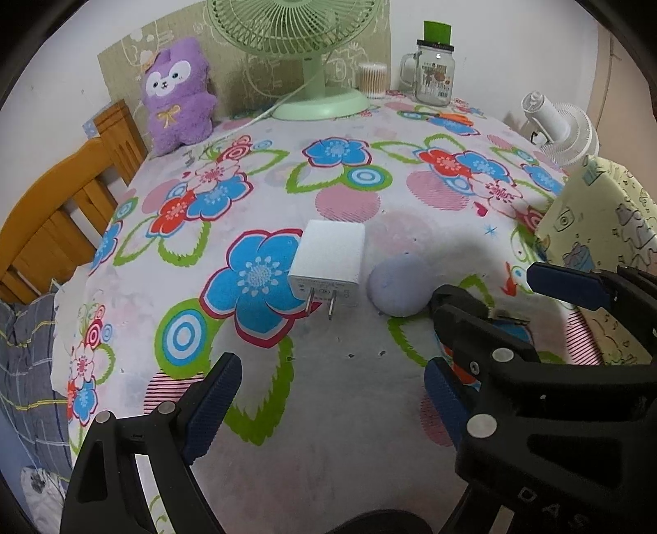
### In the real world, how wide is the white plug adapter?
Around 3.7 centimeters across.

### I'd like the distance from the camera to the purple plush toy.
It's roughly 26.4 centimeters from the lens.

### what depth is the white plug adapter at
13.3 centimeters, roughly.

